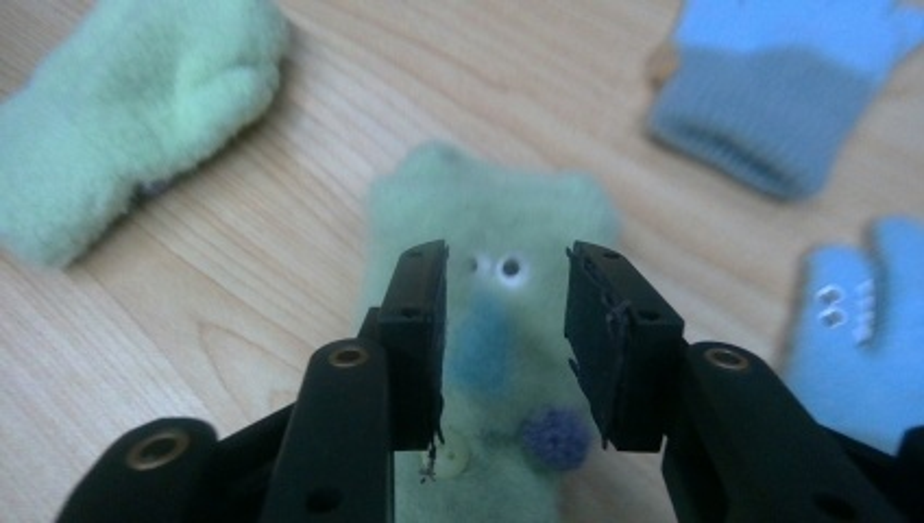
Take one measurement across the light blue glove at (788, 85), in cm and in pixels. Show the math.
Actual size ~ 6.4 cm
Edges: (680, 54), (864, 107)
Size in the image = sqrt((864 - 680)**2 + (107 - 54)**2) = 191 px
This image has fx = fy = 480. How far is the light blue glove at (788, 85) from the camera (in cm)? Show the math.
Depth = focal length * actual size / size in the image = 480 * 6.4 / 191 = 16.1 cm
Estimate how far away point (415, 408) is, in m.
0.069
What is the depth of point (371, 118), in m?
0.169
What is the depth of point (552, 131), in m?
0.168
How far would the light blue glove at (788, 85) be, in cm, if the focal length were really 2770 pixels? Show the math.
Depth = focal length * actual size / size in the image = 2770 * 6.4 / 191 = 92.8 cm
